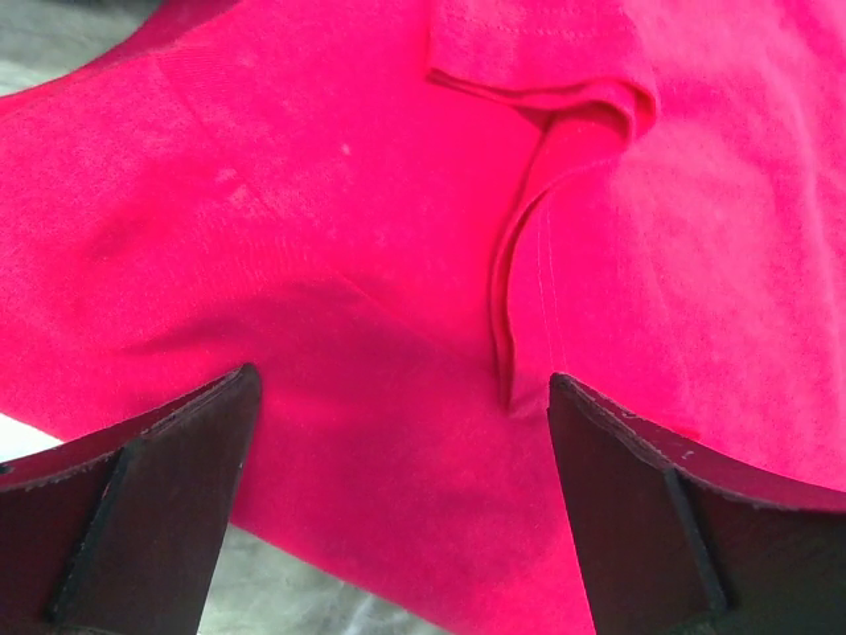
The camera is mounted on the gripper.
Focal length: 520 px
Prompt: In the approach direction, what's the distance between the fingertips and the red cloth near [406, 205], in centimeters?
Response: I'd say 4.8 cm.

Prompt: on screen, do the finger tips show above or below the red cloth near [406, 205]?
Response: The finger tips appear below the red cloth near [406, 205] in the picture.

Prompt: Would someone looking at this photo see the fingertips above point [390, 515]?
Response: Yes.

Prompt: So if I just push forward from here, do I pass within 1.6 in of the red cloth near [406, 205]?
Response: yes

